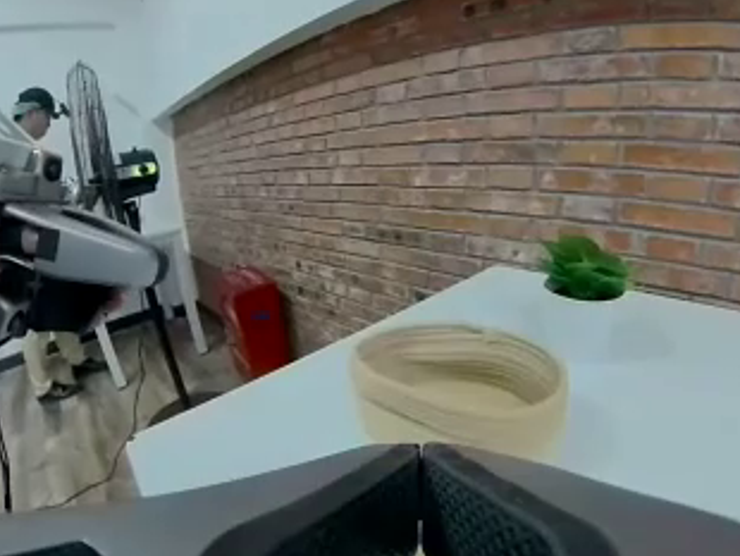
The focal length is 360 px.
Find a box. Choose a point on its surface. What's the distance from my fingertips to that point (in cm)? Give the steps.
Where the fingertips would meet: at (398, 441), depth ≈ 10.7 cm
Box: at (464, 387), depth ≈ 41.8 cm
Forward = object depth - fingertip depth = 41.8 - 10.7 = 31.1 cm
Right of the fingertips ≈ 5.9 cm
Down from the fingertips ≈ 8.6 cm
Straight-line distance = sqrt(forward^2 + right^2 + down^2) = sqrt(31.1^2 + 5.9^2 + 8.6^2) = 32.8 cm
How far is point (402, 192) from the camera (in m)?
1.04
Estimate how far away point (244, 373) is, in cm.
164.6
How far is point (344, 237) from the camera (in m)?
1.25
